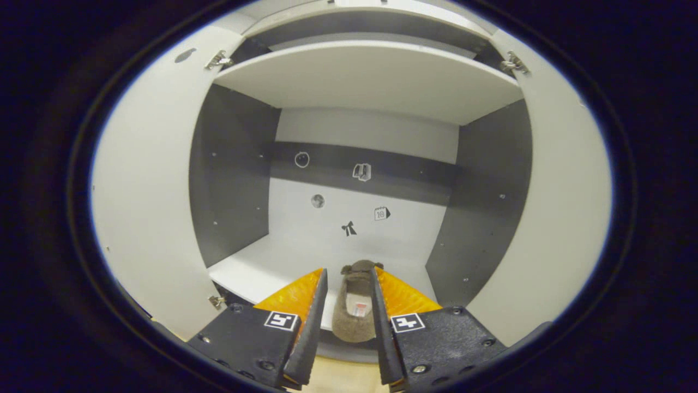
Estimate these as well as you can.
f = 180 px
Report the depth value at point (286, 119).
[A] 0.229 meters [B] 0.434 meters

[B] 0.434 meters

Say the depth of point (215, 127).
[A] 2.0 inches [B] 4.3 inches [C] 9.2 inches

[C] 9.2 inches

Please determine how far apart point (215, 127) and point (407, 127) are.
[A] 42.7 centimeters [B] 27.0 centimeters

[A] 42.7 centimeters

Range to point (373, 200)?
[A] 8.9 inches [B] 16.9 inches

[B] 16.9 inches

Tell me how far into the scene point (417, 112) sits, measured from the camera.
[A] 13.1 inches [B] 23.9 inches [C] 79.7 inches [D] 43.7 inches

[A] 13.1 inches

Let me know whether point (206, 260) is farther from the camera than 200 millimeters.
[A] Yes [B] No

[A] Yes

